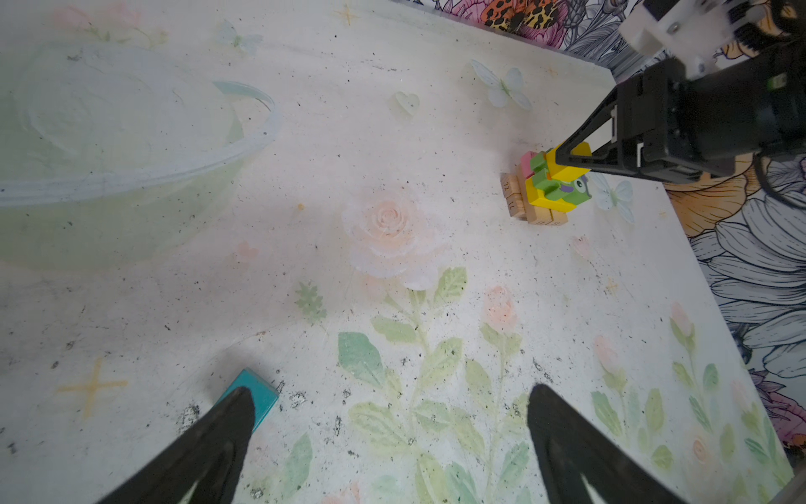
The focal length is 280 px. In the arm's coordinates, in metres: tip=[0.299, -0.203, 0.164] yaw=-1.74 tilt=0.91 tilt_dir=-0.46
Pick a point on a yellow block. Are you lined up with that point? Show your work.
Yellow block: at (535, 196)
Where the gripper would land if lowered straight down: (323, 385)
Offset right in the picture ≈ 0.220 m
Offset up in the picture ≈ 0.182 m
Picture right, in the arm's axes = (cos(yaw), sin(yaw)) = (cos(-1.74), sin(-1.74)) = (-0.168, -0.986)
Picture up, in the arm's axes = (-sin(yaw), cos(yaw)) = (0.986, -0.168)
Move = offset right * picture right + offset up * picture up = 0.220 * (-0.168, -0.986) + 0.182 * (0.986, -0.168) = (0.142, -0.247) m
Goal = tip + move = (0.299, -0.203) + (0.142, -0.247) = (0.441, -0.450) m
Length of the move = sqrt(0.142^2 + (-0.247)^2) = 0.285 m
Lined up (within 0.02 m)? 0.285 >= 0.02, so no
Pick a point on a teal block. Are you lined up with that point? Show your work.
Teal block: at (264, 396)
Where the gripper would land if lowered straight down: (323, 385)
Offset right in the picture ≈ -0.042 m
Offset up in the picture ≈ -0.003 m
Picture right, in the arm's axes = (cos(yaw), sin(yaw)) = (cos(-1.74), sin(-1.74)) = (-0.168, -0.986)
Picture up, in the arm's axes = (-sin(yaw), cos(yaw)) = (0.986, -0.168)
Move = offset right * picture right + offset up * picture up = -0.042 * (-0.168, -0.986) + (-0.003) * (0.986, -0.168) = (0.004, 0.042) m
Goal = tip + move = (0.299, -0.203) + (0.004, 0.042) = (0.303, -0.161) m
Length of the move = sqrt(0.004^2 + 0.042^2) = 0.042 m
Lined up (within 0.02 m)? 0.042 >= 0.02, so no
